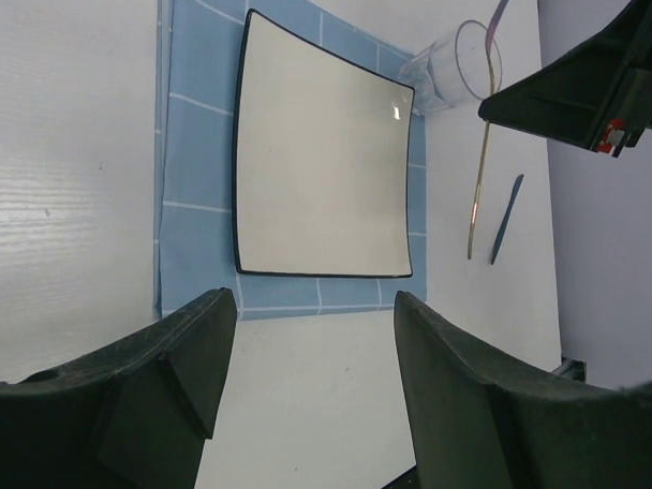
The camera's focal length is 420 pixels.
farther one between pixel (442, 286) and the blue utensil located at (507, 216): The blue utensil located at (507, 216)
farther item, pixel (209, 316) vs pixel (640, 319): Pixel (640, 319)
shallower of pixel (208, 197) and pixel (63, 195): Pixel (63, 195)
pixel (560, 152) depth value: 80 cm
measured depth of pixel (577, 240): 79 cm
